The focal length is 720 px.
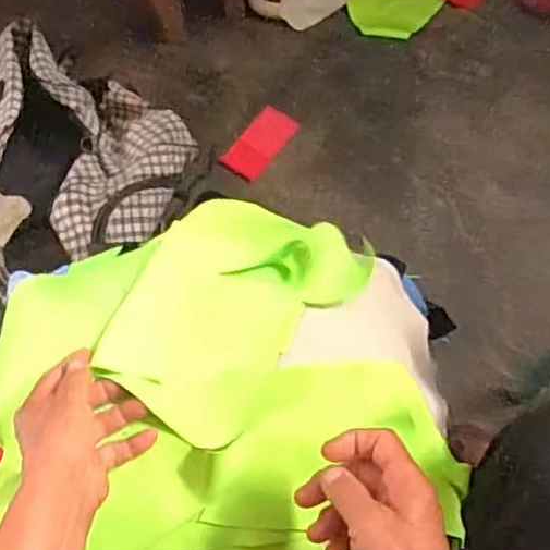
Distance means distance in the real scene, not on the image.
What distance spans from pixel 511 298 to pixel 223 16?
0.65 metres

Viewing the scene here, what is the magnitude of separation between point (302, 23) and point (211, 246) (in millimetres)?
739

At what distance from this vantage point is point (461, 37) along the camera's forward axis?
1.19m

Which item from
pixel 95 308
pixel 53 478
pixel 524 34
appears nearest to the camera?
pixel 53 478

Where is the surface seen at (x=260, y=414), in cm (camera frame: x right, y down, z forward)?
(-1.1, 10.6, 54.5)

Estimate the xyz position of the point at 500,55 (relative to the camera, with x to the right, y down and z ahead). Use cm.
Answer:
(36.0, -35.1, 116.2)

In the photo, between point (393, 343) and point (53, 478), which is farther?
point (393, 343)

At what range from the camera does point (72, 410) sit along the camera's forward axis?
0.47m

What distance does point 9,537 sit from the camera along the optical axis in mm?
403

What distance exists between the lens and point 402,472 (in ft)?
1.40

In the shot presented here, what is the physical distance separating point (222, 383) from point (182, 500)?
9.1 centimetres

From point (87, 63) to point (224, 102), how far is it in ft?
0.76

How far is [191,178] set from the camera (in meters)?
1.13

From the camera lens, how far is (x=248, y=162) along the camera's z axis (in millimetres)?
1100

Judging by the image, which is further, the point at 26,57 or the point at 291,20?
the point at 291,20

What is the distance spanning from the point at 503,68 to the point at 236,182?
1.507 ft

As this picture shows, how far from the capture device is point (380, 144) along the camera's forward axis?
1060mm

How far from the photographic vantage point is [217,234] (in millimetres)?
602

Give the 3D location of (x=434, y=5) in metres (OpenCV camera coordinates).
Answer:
(0.264, -0.446, 1.205)

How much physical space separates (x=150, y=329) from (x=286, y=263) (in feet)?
0.42

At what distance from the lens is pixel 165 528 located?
0.52m

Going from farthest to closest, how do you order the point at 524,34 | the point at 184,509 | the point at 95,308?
the point at 524,34
the point at 95,308
the point at 184,509

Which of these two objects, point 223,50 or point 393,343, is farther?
point 223,50
